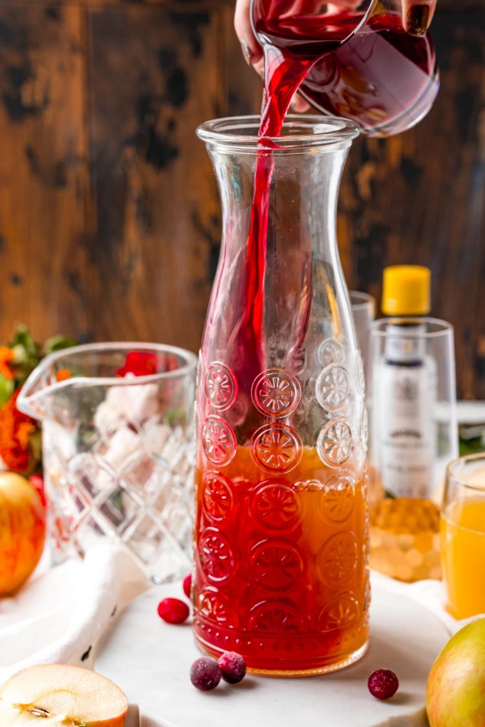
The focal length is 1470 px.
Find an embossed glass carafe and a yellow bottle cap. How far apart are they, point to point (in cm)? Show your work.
Embossed glass carafe: pixel (280, 412), depth ≈ 68.8 cm
Yellow bottle cap: pixel (407, 291), depth ≈ 88.4 cm
Difference across the image ≈ 10.5 cm
Depth difference = 88.4 − 68.8 = 19.6 cm
Total distance = √(difference across the image² + depth difference²) = √(10.5² + 19.6²) = 22.2 cm
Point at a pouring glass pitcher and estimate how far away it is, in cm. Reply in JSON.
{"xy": [118, 450], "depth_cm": 84.7}
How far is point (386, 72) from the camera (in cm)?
71.0
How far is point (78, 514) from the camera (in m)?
0.849
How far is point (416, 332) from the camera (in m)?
0.909
